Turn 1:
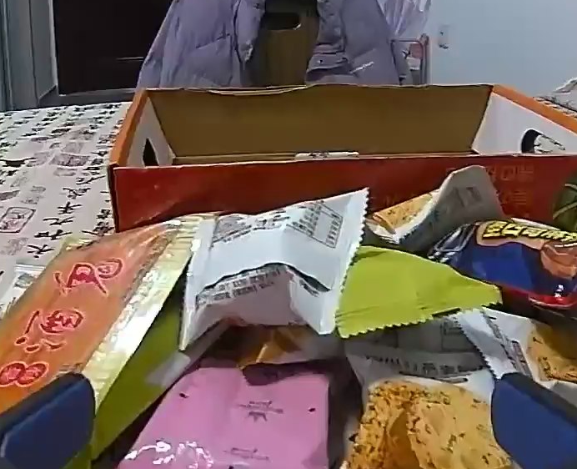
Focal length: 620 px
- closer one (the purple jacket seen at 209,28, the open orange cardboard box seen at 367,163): the open orange cardboard box
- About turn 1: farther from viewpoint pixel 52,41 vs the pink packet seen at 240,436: pixel 52,41
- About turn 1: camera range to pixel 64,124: 70.2 cm
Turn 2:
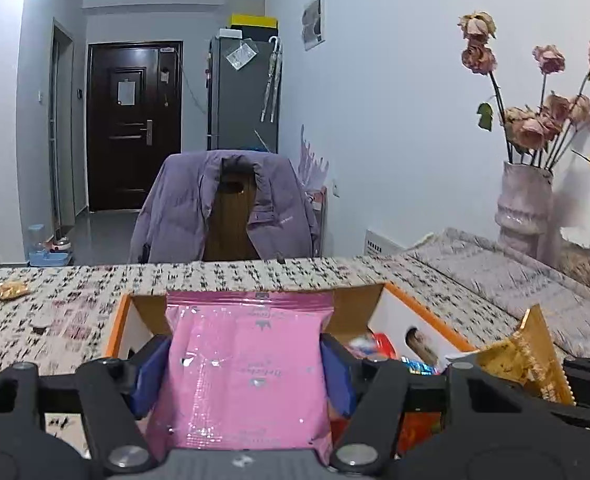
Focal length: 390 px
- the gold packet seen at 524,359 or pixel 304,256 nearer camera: the gold packet seen at 524,359
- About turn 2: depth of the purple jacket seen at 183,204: 121.9 cm
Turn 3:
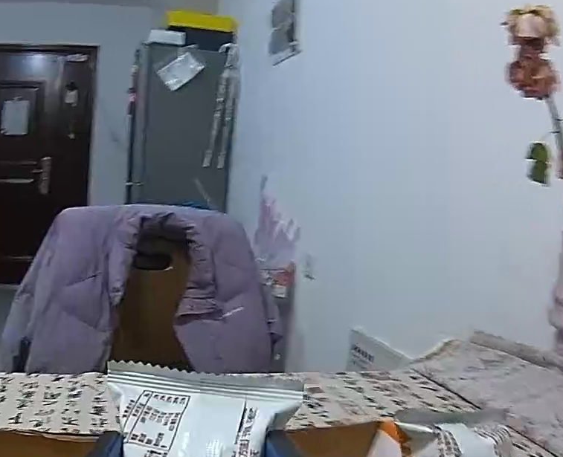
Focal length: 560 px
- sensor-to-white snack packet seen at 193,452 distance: 12.6 cm
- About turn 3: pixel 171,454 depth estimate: 12.5 cm
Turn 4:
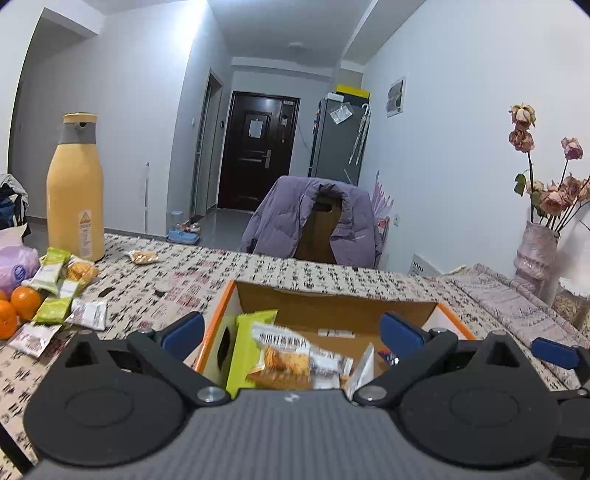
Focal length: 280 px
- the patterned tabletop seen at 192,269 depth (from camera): 54.1 cm
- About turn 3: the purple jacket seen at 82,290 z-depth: 113.3 cm
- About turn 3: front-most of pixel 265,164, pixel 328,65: pixel 328,65
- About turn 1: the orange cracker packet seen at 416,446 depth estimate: 19.3 cm
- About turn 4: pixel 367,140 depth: 281.6 cm
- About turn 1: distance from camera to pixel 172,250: 26.1 cm
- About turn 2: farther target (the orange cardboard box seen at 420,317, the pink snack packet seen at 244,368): the orange cardboard box
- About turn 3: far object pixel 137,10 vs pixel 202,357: pixel 137,10
